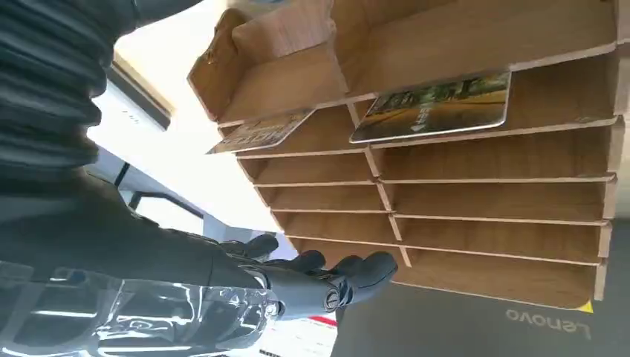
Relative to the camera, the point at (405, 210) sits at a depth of nineteen centimetres.
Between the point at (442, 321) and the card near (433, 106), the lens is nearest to the card near (433, 106).
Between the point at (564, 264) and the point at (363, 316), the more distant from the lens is the point at (363, 316).
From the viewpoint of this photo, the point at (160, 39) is twenty-seven centimetres away.
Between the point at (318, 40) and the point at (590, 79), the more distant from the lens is the point at (318, 40).
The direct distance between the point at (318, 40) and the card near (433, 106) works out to ten centimetres.
